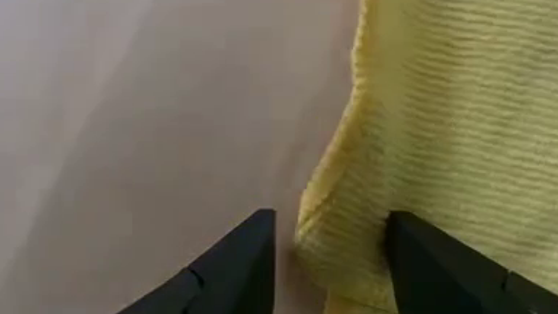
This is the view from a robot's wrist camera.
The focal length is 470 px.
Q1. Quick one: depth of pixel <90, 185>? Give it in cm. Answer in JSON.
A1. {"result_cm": 11.6}

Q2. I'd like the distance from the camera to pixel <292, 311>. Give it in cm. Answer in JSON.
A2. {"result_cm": 10.8}

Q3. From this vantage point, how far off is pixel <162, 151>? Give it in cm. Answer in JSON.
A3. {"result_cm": 11.4}

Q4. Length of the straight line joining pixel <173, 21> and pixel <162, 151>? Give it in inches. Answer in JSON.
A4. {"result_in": 1.3}

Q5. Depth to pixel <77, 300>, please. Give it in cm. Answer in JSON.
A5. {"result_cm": 11.5}

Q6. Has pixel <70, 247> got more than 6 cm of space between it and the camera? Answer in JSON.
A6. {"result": true}

